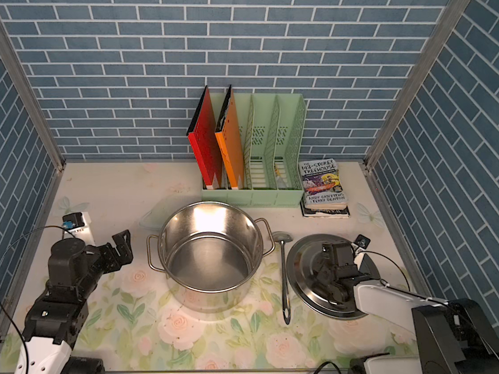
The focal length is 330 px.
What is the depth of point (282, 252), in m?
0.948
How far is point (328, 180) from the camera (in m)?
1.117
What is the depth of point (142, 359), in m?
0.802
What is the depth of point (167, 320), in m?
0.861
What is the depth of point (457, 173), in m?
0.854
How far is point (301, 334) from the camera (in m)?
0.842
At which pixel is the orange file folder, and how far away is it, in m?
(226, 130), 0.905 m
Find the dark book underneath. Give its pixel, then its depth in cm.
(344, 211), 106.8 cm
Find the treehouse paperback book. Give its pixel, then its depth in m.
(323, 190), 1.086 m
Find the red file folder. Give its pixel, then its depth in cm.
(201, 132), 90.2 cm
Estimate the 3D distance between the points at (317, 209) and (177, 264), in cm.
48.9
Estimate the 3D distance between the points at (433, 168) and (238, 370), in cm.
77.6
